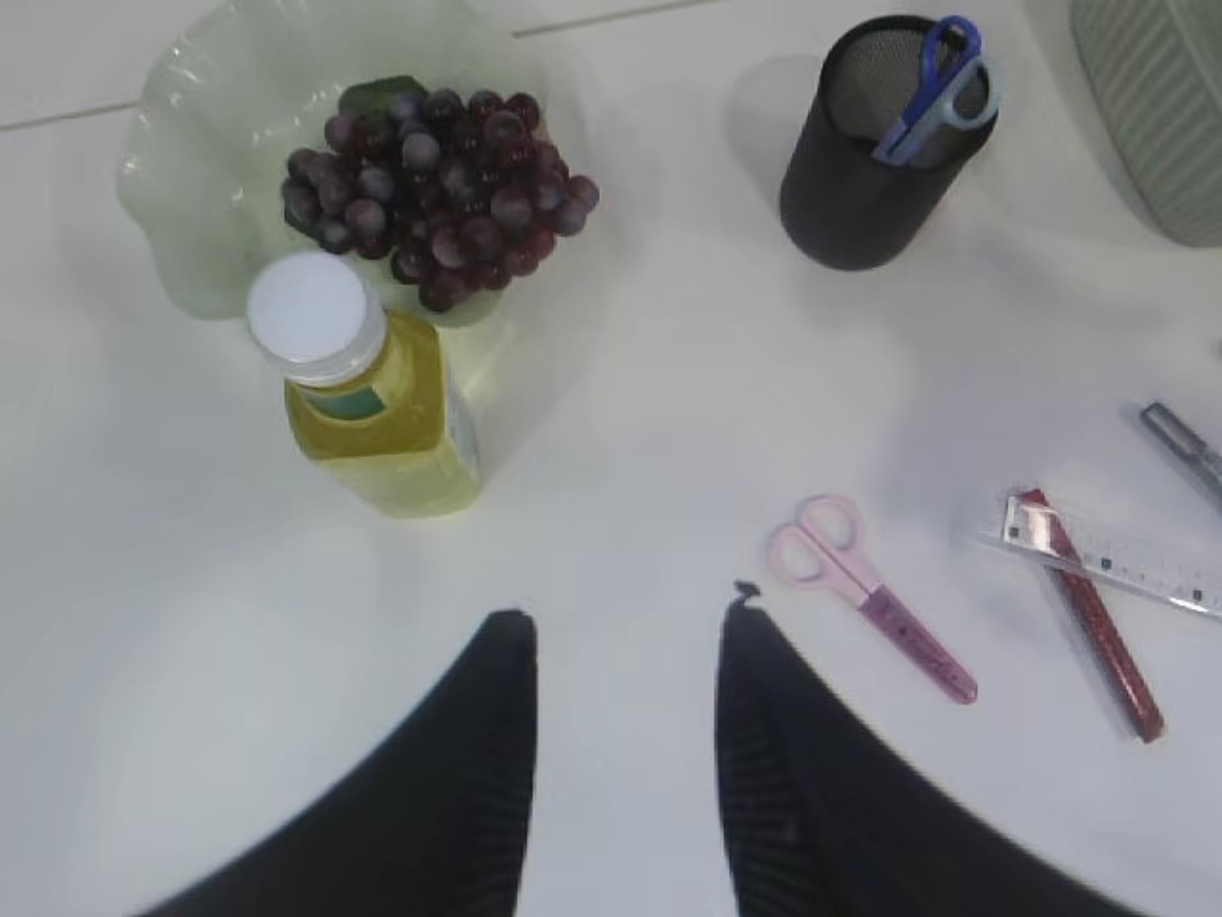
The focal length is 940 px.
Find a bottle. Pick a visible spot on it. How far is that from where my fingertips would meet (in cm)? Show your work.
Where the fingertips would meet: pixel (633, 705), depth ≈ 12.0 cm
Bottle: pixel (373, 390), depth ≈ 33.0 cm
Forward = object depth - fingertip depth = 33.0 - 12.0 = 21.0 cm
Right of the fingertips ≈ -8.7 cm
Down from the fingertips ≈ -4.8 cm
Distance = √(forward² + right² + down²) = √(21.0² + (-8.7)² + (-4.8)²) = 23.2 cm
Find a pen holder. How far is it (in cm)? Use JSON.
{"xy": [867, 161], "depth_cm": 42.5}
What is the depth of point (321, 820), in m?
0.073
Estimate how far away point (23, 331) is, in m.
0.511
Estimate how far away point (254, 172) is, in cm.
52.7
